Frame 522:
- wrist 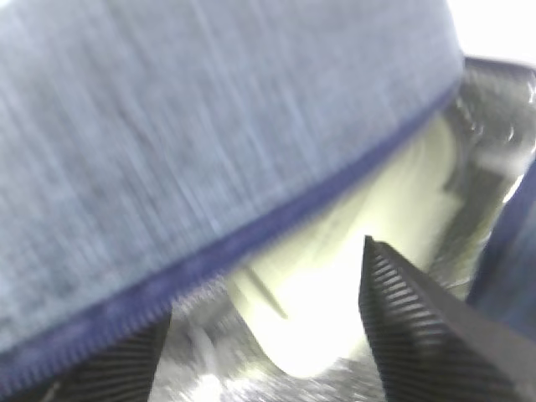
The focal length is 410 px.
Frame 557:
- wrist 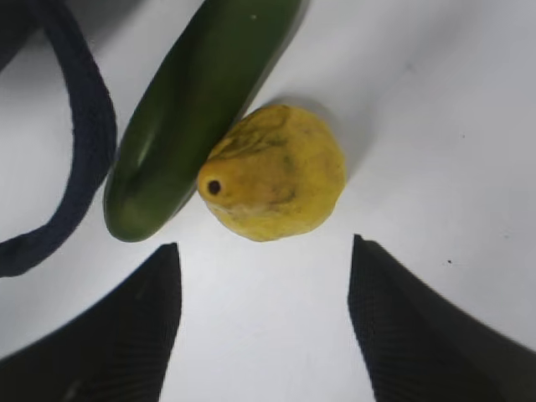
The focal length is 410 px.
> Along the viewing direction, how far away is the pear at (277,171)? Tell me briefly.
That's 17.0 centimetres.
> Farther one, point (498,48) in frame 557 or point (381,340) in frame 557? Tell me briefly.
It's point (498,48) in frame 557.
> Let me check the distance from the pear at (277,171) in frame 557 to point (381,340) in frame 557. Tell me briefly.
The distance is about 8.8 centimetres.
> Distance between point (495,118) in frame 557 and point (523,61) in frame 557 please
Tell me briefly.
Roughly 3.3 centimetres.
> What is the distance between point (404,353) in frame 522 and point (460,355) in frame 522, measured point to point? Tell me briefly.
Around 2.5 centimetres.
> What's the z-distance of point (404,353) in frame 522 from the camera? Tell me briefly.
About 9.0 centimetres.
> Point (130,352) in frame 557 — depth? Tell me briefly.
I'd estimate 8.0 centimetres.
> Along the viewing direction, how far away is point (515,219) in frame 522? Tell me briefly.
That's 21.4 centimetres.
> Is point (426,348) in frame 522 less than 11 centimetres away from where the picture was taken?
Yes.
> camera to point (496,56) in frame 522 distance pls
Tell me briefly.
Maybe 24.1 centimetres.
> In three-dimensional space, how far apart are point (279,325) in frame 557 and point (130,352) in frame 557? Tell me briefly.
Roughly 18.0 centimetres in a straight line.
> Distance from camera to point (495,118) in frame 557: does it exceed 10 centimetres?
Yes.
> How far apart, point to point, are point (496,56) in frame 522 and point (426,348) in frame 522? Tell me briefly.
I get 22.0 centimetres.
